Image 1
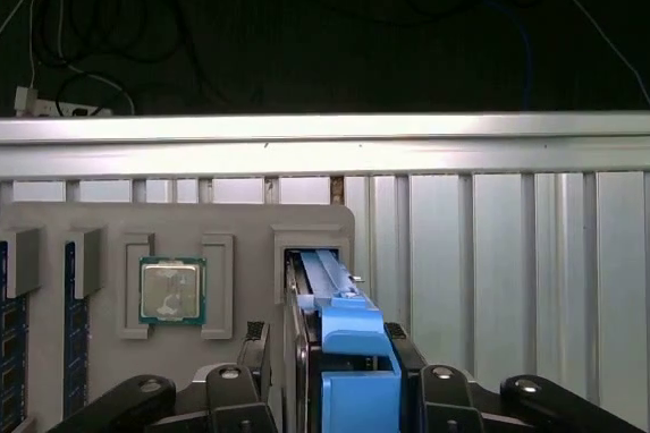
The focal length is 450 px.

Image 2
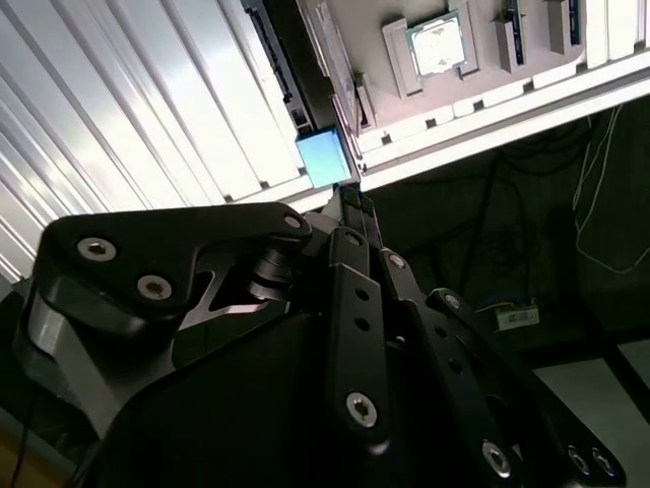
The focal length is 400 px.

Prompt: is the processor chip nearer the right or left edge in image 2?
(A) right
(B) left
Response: A

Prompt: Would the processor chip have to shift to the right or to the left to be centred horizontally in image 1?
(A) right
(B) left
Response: A

